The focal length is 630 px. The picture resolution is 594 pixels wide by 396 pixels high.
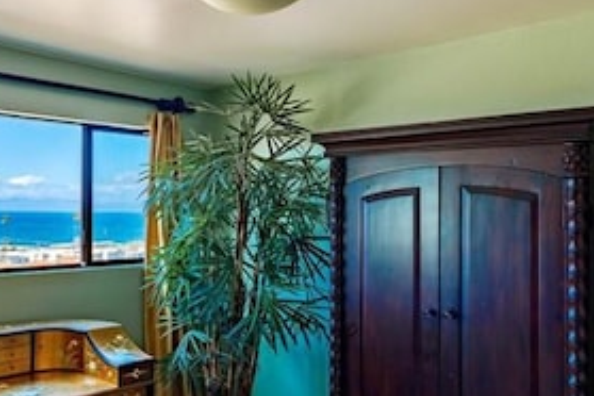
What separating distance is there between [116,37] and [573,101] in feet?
6.71

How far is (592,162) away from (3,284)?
2.60 meters

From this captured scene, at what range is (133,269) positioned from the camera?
361 centimetres

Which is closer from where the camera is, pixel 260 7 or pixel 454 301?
pixel 260 7

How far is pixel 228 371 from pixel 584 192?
6.13 feet

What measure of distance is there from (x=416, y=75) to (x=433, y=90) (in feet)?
0.42

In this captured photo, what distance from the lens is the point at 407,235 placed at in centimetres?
253

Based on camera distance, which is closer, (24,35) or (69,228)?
(24,35)

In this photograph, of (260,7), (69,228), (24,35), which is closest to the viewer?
(260,7)

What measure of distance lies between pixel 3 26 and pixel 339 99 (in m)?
1.83

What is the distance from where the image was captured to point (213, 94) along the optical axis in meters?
4.14

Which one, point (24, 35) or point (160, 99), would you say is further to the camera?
point (160, 99)

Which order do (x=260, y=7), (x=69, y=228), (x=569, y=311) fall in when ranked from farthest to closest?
1. (x=69, y=228)
2. (x=569, y=311)
3. (x=260, y=7)

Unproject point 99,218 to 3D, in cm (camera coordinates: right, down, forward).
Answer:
(-117, 12, 352)

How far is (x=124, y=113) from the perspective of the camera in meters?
3.56

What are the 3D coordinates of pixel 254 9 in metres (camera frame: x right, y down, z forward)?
(-0.13, -0.53, 1.77)

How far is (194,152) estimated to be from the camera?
320 cm

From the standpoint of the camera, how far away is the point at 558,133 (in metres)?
2.18

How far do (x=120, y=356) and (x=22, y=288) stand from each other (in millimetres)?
689

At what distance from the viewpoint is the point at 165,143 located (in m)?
3.67

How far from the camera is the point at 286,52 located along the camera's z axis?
330 cm

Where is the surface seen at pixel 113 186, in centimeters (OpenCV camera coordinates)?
(-111, -7, 362)

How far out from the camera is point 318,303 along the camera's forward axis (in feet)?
10.9
